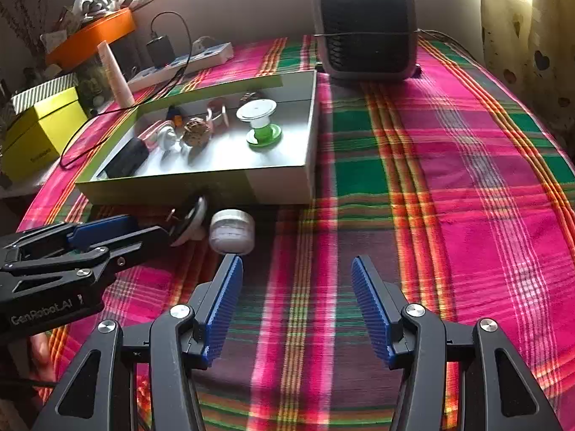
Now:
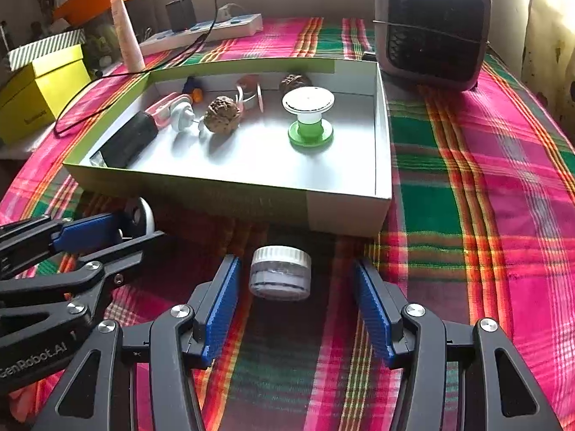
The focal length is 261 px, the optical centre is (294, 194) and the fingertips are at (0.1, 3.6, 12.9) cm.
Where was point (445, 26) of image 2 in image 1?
[374, 27]
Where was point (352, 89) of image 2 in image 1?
[297, 96]
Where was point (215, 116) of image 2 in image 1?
[189, 133]
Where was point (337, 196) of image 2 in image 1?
[266, 170]
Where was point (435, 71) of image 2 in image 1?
[373, 67]
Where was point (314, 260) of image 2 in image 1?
[258, 221]
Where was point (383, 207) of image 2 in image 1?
[303, 173]
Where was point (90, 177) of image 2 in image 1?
[98, 191]
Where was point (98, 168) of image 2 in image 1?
[105, 180]
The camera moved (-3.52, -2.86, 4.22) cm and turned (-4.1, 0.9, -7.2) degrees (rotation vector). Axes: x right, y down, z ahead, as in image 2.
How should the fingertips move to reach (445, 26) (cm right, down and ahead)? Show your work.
Match in image 1: (374, 27)
Lens distortion: too large to triangulate
Estimated depth ≈ 17.2 cm
Right of the camera ≈ 13.8 cm
Down from the camera ≈ -15.4 cm
From the fingertips = (right, down, depth) − fingertips = (13.8, -15.4, 17.2) − (0.1, 3.6, 12.9) = (13.7, -19.0, 4.3) cm
Is that point where the fingertips would close? no
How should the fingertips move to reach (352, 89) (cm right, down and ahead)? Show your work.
Match in image 1: (297, 96)
Lens distortion: too large to triangulate
Estimated depth ≈ 21.6 cm
Right of the camera ≈ 5.1 cm
Down from the camera ≈ -9.5 cm
From the fingertips = (right, down, depth) − fingertips = (5.1, -9.5, 21.6) − (0.1, 3.6, 12.9) = (5.0, -13.1, 8.7) cm
Is that point where the fingertips would close? no
